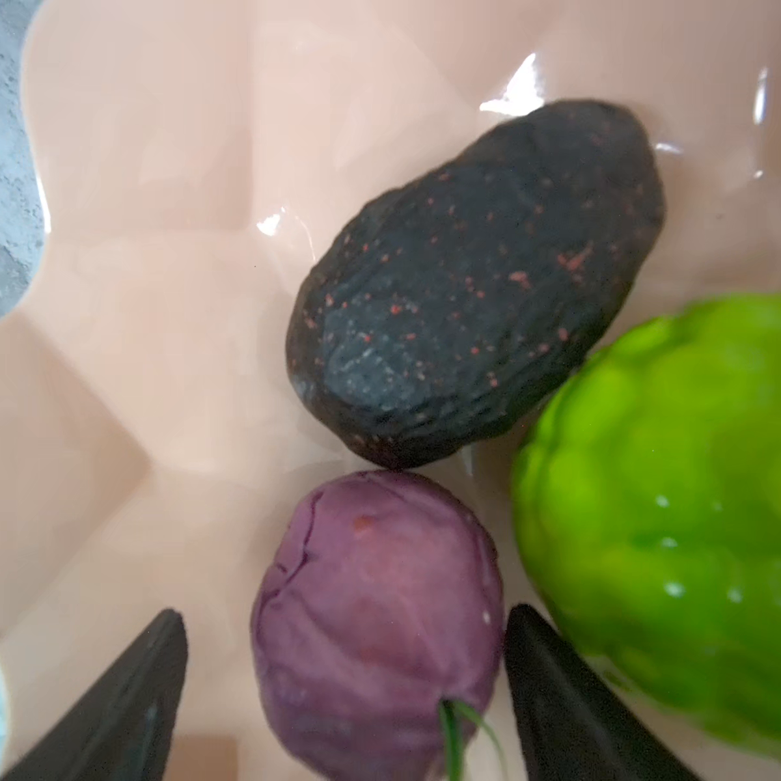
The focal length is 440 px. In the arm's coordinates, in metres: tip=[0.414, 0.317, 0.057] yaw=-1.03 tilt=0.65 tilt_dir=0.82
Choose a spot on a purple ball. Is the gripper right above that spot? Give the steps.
Purple ball: pixel (376, 623)
Where the gripper would land: (336, 632)
Offset right in the picture ≈ 0.011 m
Offset up in the picture ≈ 0.009 m
Picture right, in the arm's axes = (cos(yaw), sin(yaw)) = (cos(-1.03), sin(-1.03)) = (0.515, -0.857)
Picture up, in the arm's axes = (-sin(yaw), cos(yaw)) = (0.857, 0.515)
Move = offset right * picture right + offset up * picture up = 0.011 * (0.515, -0.857) + 0.009 * (0.857, 0.515) = (0.013, -0.005) m
Goal = tip + move = (0.414, 0.317) + (0.013, -0.005) = (0.427, 0.312) m
Distance to move = sqrt(0.013^2 + (-0.005)^2) = 0.014 m
Lined up (within 0.02 m)? 0.014 < 0.02, so yes
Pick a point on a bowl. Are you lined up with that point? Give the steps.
Bowl: pixel (52, 440)
Where the gripper would land: (336, 632)
Offset right in the picture ≈ -0.067 m
Offset up in the picture ≈ 0.039 m
Picture right, in the arm's axes = (cos(yaw), sin(yaw)) = (cos(-1.03), sin(-1.03)) = (0.515, -0.857)
Picture up, in the arm's axes = (-sin(yaw), cos(yaw)) = (0.857, 0.515)
Move = offset right * picture right + offset up * picture up = -0.067 * (0.515, -0.857) + 0.039 * (0.857, 0.515) = (-0.001, 0.078) m
Goal = tip + move = (0.414, 0.317) + (-0.001, 0.078) = (0.413, 0.395) m
Distance to move = sqrt((-0.001)^2 + 0.078^2) = 0.078 m
Lined up (within 0.02 m)? 0.078 >= 0.02, so no
